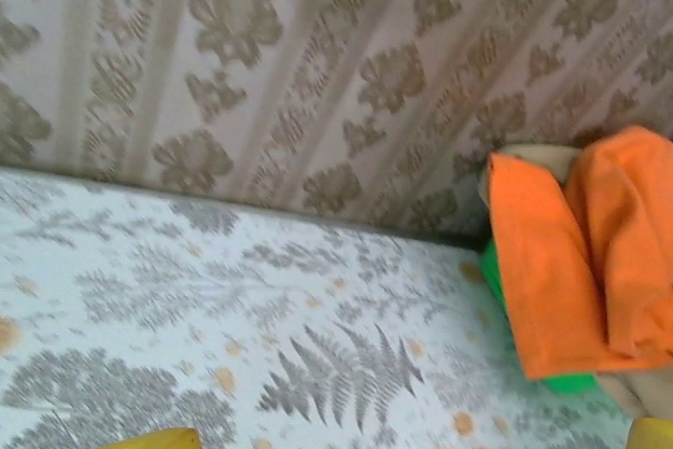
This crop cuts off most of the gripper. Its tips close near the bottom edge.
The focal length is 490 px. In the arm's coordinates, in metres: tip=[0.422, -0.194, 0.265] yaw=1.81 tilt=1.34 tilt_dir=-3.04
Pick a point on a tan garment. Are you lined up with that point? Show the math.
Tan garment: at (669, 392)
Going straight down, the gripper lands: below the picture
Error right in the picture ~ 0.343 m
Error up in the picture ~ 0.203 m
Picture right, in the arm's axes = (cos(yaw), sin(yaw)) = (cos(1.81), sin(1.81)) = (-0.237, 0.972)
Picture up, in the arm's axes = (-sin(yaw), cos(yaw)) = (-0.972, -0.237)
Move = error right * picture right + error up * picture up = 0.343 * (-0.237, 0.972) + 0.203 * (-0.972, -0.237) = (-0.279, 0.285) m
Goal = tip + move = (0.422, -0.194) + (-0.279, 0.285) = (0.143, 0.091) m
Distance to move = sqrt((-0.279)**2 + 0.285**2) = 0.399 m
Lined up (within 0.02 m)? 0.399 >= 0.02, so no
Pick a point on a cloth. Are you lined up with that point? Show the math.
Cloth: at (640, 269)
Going straight down, the gripper lands: below the picture
Error right in the picture ~ 0.277 m
Error up in the picture ~ 0.273 m
Picture right, in the arm's axes = (cos(yaw), sin(yaw)) = (cos(1.81), sin(1.81)) = (-0.237, 0.972)
Picture up, in the arm's axes = (-sin(yaw), cos(yaw)) = (-0.972, -0.237)
Move = error right * picture right + error up * picture up = 0.277 * (-0.237, 0.972) + 0.273 * (-0.972, -0.237) = (-0.331, 0.205) m
Goal = tip + move = (0.422, -0.194) + (-0.331, 0.205) = (0.091, 0.011) m
Distance to move = sqrt((-0.331)**2 + 0.205**2) = 0.389 m
Lined up (within 0.02 m)? 0.389 >= 0.02, so no
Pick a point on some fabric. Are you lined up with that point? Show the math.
Fabric: at (352, 95)
Going straight down, the gripper lands: below the picture
Error right in the picture ~ -0.002 m
Error up in the picture ~ 0.386 m
Picture right, in the arm's axes = (cos(yaw), sin(yaw)) = (cos(1.81), sin(1.81)) = (-0.237, 0.972)
Picture up, in the arm's axes = (-sin(yaw), cos(yaw)) = (-0.972, -0.237)
Move = error right * picture right + error up * picture up = -0.002 * (-0.237, 0.972) + 0.386 * (-0.972, -0.237) = (-0.375, -0.093) m
Goal = tip + move = (0.422, -0.194) + (-0.375, -0.093) = (0.047, -0.287) m
Distance to move = sqrt((-0.375)**2 + (-0.093)**2) = 0.386 m
Lined up (within 0.02 m)? 0.386 >= 0.02, so no
